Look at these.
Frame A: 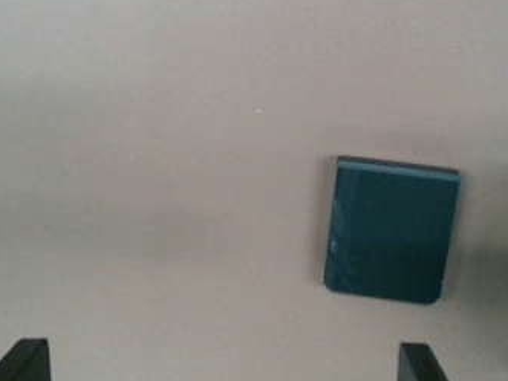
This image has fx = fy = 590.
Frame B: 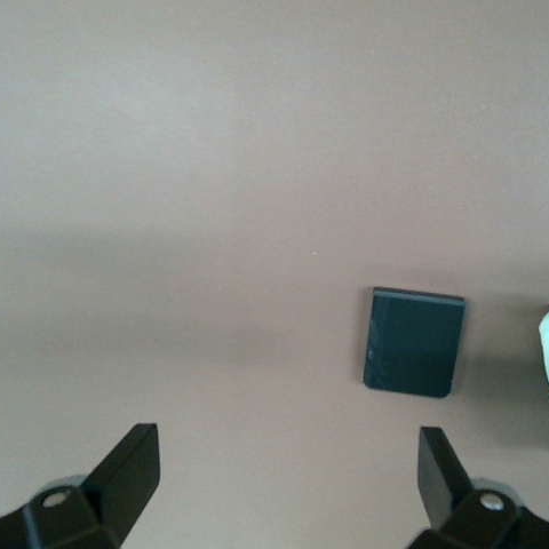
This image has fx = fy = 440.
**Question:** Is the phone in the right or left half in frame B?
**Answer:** Right

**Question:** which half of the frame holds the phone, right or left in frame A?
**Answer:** Right

